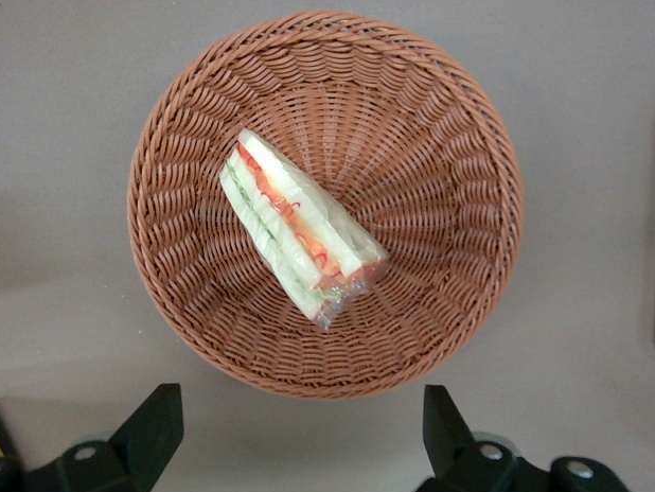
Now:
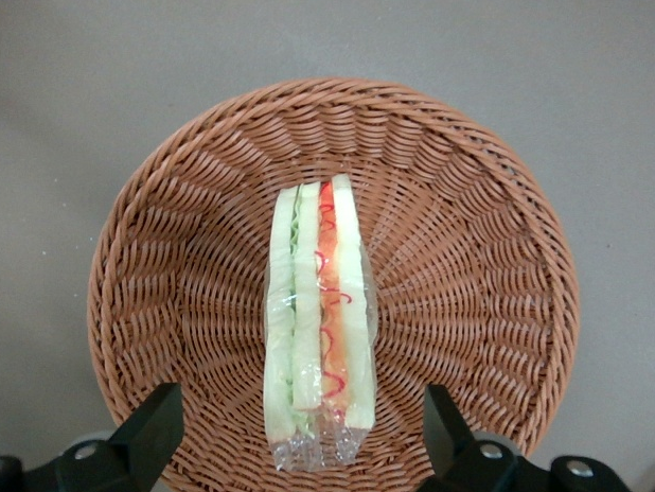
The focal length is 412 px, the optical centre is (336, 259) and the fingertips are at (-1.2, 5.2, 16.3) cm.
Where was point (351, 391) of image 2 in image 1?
[332, 254]
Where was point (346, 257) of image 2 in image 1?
[279, 181]
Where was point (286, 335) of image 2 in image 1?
[277, 255]
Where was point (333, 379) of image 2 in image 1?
[319, 257]
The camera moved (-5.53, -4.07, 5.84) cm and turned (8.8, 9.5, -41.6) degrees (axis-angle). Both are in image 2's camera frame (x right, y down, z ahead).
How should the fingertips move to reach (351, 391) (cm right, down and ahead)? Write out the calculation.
Match in image 1: (332, 254)
Lens distortion: small
Corrected for the turn = (332, 254) rotated by (-8.8, -9.5, 41.6) degrees = (251, 287)
Parallax in y = 287 − 391 = -104 px
Pixels from centre = 287 − 259 = 28 px
Depth = (focal length × move down − pixels from centre × move ahead) ÷ parallax = (412 × (-4.07) − 28 × 5.84) ÷ (-104) = (-1676.84 − 163.52) ÷ (-104) = -1840.36 ÷ (-104) = 17.7 cm
Right of the camera = (x − centre x) × depth ÷ focal length = (351 − 336) × 17.7 ÷ 412 = 0.6 cm
Down from the camera = (y − centre y) × depth ÷ focal length = (391 − 259) × 17.7 ÷ 412 = 5.7 cm
Offset = (right, down, depth) − fingertips = (0.6, 5.7, 17.7) − (-1.2, 5.2, 16.3) = (1.8, 0.5, 1.4) cm
Between the fingers? maybe
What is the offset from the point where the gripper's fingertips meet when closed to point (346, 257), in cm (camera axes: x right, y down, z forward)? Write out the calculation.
Match in image 1: (279, 181)
Lens distortion: small
Corrected for the turn = (279, 181) rotated by (-8.8, -9.5, 41.6) degrees = (261, 197)
Parallax in x = 261 − 346 = -85 px
Pixels from centre = 261 − 336 = -75 px
Depth = (focal length × move right − pixels from centre × move ahead) ÷ parallax = (412 × (-5.53) − (-75) × 5.84) ÷ (-85) = (-2278.36 − (-438)) ÷ (-85) = -1840.36 ÷ (-85) = 21.7 cm
Right of the camera = (x − centre x) × depth ÷ focal length = (346 − 336) × 21.7 ÷ 412 = 0.5 cm
Down from the camera = (y − centre y) × depth ÷ focal length = (257 − 259) × 21.7 ÷ 412 = -0.1 cm
Offset = (right, down, depth) − fingertips = (0.5, -0.1, 21.7) − (-1.2, 5.2, 16.3) = (1.7, -5.3, 5.4) cm
Between the fingers? no
